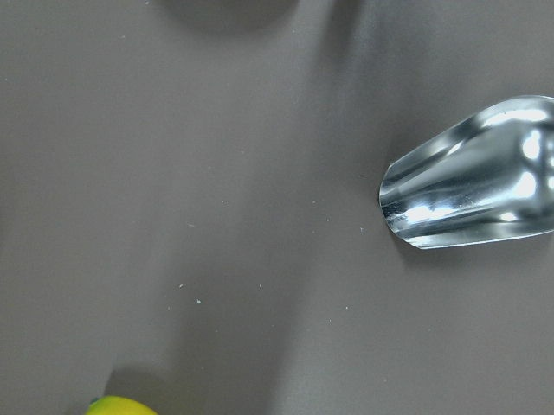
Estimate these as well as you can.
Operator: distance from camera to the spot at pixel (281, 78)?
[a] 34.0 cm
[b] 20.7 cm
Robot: [a]
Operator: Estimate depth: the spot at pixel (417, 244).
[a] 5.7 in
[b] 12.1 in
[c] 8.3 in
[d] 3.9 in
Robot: [b]
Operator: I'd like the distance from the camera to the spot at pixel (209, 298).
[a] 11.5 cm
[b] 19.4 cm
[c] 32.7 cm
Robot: [c]
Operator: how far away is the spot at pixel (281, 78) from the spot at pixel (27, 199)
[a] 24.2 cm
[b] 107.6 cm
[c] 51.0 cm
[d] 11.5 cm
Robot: [a]
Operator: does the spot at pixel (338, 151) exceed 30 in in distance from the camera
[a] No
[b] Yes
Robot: [a]
